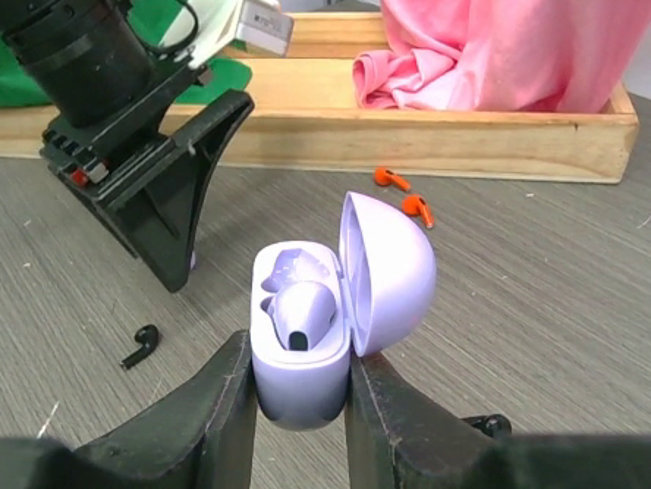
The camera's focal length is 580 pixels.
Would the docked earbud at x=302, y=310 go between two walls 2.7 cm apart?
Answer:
yes
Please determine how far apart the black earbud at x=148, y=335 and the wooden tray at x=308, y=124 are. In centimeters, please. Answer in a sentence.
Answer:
Measured point to point, the black earbud at x=148, y=335 and the wooden tray at x=308, y=124 are 21.5 cm apart.
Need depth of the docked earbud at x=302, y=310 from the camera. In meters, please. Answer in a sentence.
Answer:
From the viewpoint of this photo, the docked earbud at x=302, y=310 is 0.114 m away.
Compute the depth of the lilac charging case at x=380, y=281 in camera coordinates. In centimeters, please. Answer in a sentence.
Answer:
The distance from the camera to the lilac charging case at x=380, y=281 is 10.7 cm.
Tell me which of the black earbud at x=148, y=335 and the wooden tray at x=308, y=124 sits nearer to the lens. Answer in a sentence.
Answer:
In the depth comparison of the black earbud at x=148, y=335 and the wooden tray at x=308, y=124, the closer one is the black earbud.
